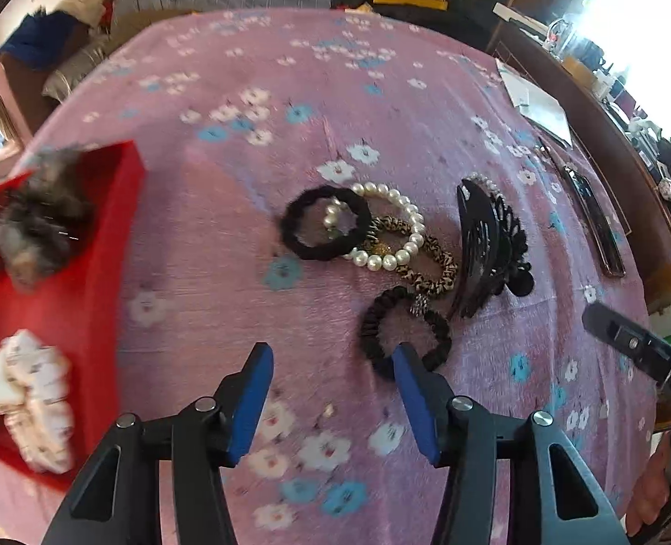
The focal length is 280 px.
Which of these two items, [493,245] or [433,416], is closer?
[433,416]

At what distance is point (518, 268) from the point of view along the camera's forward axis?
0.155 m

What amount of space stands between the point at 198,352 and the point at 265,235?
0.083 metres

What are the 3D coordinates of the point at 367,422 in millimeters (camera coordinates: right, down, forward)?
(18, 82, 140)

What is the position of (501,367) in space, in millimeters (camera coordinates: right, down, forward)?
(114, 65, 163)

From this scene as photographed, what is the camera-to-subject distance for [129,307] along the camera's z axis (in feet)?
0.464

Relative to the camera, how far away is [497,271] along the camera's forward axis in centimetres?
15.5

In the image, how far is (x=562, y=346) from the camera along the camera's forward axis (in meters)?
0.177

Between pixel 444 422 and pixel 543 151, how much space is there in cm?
40.1

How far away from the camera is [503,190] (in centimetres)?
23.4

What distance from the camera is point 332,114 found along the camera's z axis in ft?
0.771

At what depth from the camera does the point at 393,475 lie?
12.8 centimetres

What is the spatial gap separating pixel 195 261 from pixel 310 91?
20.7 centimetres

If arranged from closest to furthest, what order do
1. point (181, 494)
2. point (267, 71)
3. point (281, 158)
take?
point (181, 494)
point (281, 158)
point (267, 71)

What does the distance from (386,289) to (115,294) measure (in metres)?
0.172

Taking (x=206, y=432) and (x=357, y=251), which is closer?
(x=206, y=432)

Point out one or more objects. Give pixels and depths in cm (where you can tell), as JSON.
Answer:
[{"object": "leopard-print hair tie", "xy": [429, 263]}, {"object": "pink flowered bedspread", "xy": [383, 83], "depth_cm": 27.6}, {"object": "black hair tie", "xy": [323, 221]}, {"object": "black ruffled scrunchie", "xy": [401, 332], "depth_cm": 16.3}, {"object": "pearl bracelet", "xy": [397, 235]}, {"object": "red box", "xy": [83, 290]}]

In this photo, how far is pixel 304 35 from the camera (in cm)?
31.9
